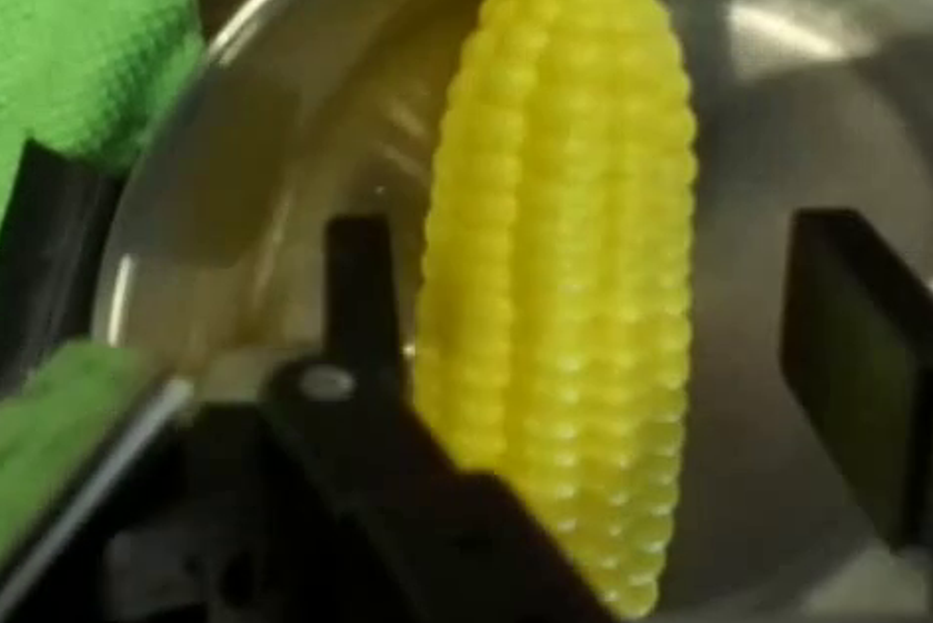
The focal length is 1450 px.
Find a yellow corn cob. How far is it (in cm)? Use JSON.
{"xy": [556, 264], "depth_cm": 16.3}
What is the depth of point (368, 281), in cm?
14.7
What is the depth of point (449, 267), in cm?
16.9
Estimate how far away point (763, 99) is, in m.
0.190
